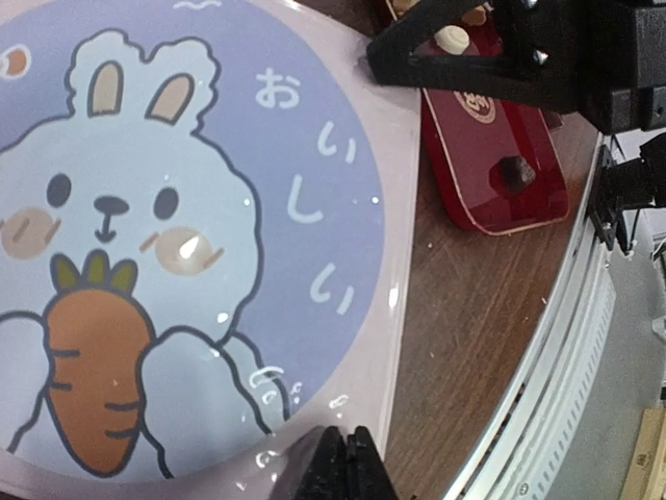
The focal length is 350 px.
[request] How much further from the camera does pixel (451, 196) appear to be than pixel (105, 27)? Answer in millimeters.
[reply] 121 millimeters
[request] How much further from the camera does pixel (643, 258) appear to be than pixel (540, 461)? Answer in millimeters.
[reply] 229 millimeters
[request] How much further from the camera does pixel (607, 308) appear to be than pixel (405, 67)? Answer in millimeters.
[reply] 211 millimeters
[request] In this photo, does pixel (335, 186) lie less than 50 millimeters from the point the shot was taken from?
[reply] nope
